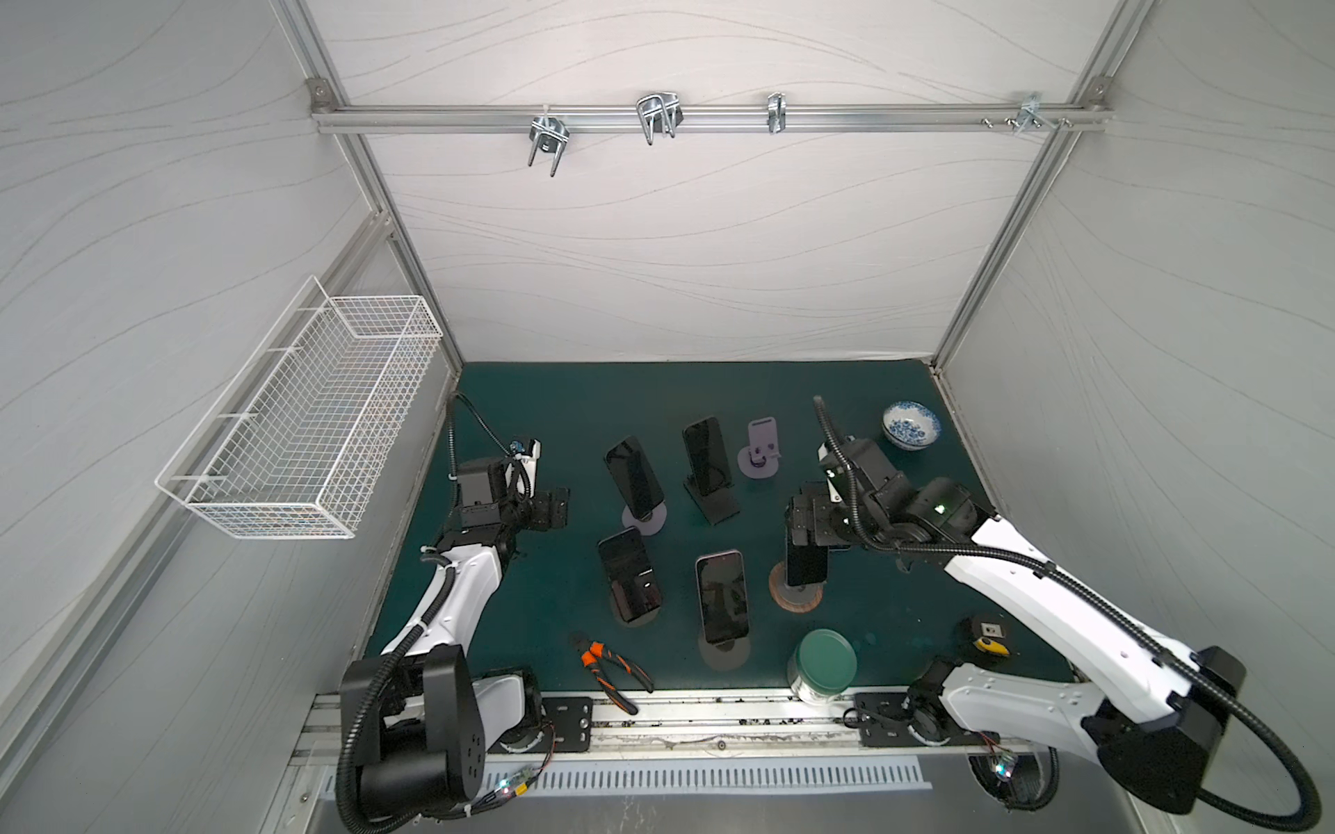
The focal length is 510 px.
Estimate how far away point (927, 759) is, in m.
0.729
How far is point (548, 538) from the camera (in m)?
0.799
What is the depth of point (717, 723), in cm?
76.5
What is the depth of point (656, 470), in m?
0.925
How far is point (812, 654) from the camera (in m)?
0.718
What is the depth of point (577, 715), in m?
0.757
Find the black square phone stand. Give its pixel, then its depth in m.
(717, 501), 0.993 m
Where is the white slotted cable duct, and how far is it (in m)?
(829, 773), 0.721 m
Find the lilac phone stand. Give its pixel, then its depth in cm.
(760, 459), 100.7 cm
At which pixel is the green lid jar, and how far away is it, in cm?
(823, 660), 71.4 cm
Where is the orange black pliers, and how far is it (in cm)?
(594, 653), 81.0 cm
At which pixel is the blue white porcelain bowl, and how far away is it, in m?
(907, 425), 1.110 m
